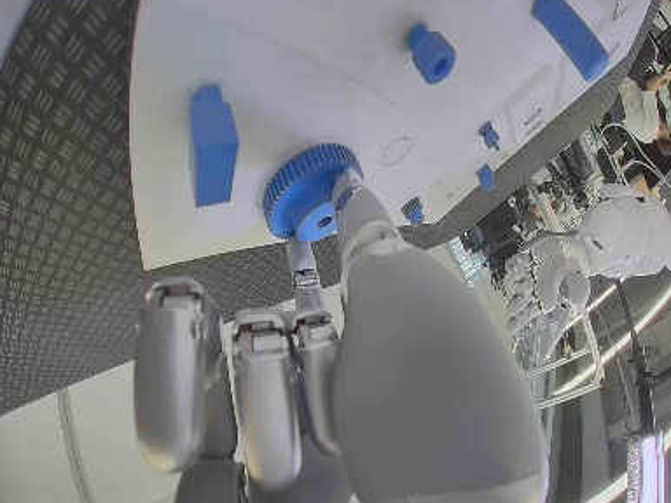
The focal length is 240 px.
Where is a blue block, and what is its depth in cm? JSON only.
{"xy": [214, 138], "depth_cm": 5.0}
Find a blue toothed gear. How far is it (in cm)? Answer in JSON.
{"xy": [297, 196], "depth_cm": 11.8}
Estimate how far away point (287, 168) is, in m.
0.106
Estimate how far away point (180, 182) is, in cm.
7.9
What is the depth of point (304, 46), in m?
0.062
